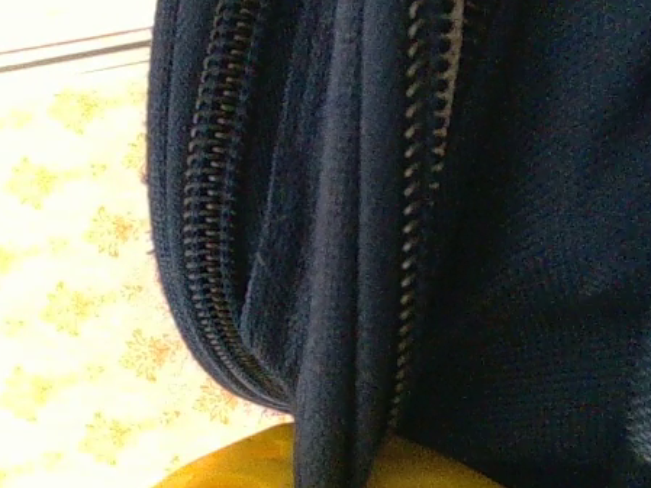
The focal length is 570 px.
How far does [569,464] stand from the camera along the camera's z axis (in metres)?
0.077

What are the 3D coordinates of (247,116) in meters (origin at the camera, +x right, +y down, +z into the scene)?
(-0.011, -0.019, 0.083)

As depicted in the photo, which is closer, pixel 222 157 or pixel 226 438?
pixel 222 157

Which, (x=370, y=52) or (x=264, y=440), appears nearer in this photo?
(x=370, y=52)

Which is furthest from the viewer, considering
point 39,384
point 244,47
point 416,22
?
point 39,384

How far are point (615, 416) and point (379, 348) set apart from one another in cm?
3.4

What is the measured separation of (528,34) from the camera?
0.233ft

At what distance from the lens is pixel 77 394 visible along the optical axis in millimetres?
597

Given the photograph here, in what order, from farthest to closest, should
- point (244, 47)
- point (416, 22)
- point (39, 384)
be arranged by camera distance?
1. point (39, 384)
2. point (244, 47)
3. point (416, 22)

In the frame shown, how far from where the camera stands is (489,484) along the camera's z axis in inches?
2.77

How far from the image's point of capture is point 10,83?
602 mm

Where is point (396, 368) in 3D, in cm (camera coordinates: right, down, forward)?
(0.9, 1.5, 6.9)

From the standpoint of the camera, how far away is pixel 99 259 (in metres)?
0.620

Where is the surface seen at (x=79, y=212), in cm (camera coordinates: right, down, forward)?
(-27.0, -3.5, 62.0)

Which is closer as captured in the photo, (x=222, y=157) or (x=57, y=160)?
(x=222, y=157)

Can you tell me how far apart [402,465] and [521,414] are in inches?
0.71

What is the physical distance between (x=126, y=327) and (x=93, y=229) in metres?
0.114

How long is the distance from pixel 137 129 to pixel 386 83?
63.7 centimetres

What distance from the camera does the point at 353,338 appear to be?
2.60 inches

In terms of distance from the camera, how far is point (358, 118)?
0.213ft

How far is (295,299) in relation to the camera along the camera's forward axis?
8.2cm

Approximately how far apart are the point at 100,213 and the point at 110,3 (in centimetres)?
22.0
